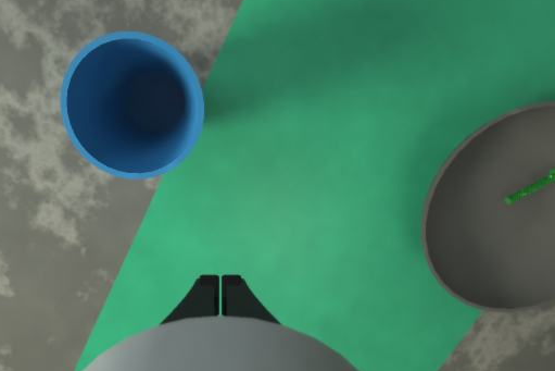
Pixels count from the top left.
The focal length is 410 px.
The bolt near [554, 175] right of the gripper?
Yes
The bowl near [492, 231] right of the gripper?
Yes
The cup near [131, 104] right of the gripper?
No
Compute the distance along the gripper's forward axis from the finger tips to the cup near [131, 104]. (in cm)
About 16.4 cm
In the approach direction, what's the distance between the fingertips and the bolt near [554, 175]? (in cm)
About 16.8 cm
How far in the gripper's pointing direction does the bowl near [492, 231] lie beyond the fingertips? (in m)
About 0.176 m
